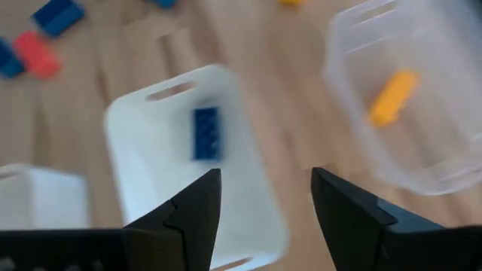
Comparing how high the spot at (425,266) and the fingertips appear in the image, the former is lower.
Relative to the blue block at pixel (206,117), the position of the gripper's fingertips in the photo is lower.
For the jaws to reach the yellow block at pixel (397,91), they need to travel 7 inches to the right, 0 inches up and 7 inches forward.
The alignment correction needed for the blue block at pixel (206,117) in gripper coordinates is 2 inches to the left and 1 inch down.
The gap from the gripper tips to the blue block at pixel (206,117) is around 8 inches.
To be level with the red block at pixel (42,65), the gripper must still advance 10 inches.
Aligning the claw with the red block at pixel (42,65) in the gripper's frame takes 12 inches to the left and 1 inch up.
